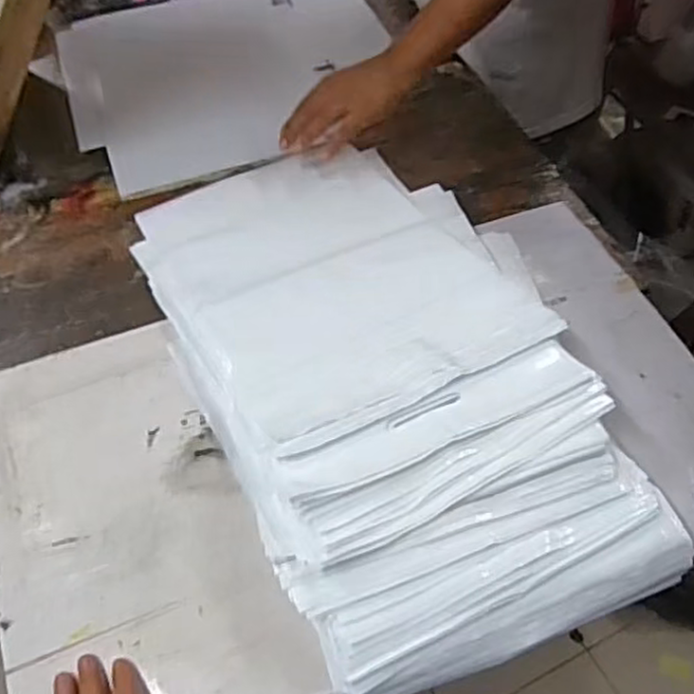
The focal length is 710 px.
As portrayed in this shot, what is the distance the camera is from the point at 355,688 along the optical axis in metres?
0.521

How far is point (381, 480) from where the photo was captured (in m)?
0.574

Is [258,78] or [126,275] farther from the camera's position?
[258,78]

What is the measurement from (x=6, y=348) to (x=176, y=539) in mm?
334

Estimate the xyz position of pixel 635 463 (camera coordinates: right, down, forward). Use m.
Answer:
(0.265, 0.108, 0.616)

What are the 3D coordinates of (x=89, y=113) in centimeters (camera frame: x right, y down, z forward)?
(-37.7, -33.9, 113.3)

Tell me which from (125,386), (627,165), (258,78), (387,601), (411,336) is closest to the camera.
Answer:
(387,601)

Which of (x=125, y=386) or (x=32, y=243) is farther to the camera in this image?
(x=32, y=243)

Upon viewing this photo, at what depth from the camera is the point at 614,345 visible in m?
0.726

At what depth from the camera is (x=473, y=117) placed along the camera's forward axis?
41.63 inches

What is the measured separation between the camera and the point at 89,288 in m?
0.879

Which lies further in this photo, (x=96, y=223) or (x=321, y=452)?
(x=96, y=223)

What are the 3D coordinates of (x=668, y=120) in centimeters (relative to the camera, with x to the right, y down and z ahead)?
(79.7, -54.6, 173.5)

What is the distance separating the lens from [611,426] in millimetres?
663

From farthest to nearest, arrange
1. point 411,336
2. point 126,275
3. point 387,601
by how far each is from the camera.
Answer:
point 126,275 > point 411,336 > point 387,601

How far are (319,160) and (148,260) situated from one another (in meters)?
0.259

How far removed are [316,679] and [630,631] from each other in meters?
0.953

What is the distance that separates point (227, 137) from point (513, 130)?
16.08 inches

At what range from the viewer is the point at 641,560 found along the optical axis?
1.805ft

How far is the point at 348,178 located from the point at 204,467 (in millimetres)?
444

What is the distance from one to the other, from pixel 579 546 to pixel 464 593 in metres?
0.104

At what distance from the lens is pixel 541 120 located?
1.181m

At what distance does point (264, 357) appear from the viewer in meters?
0.716
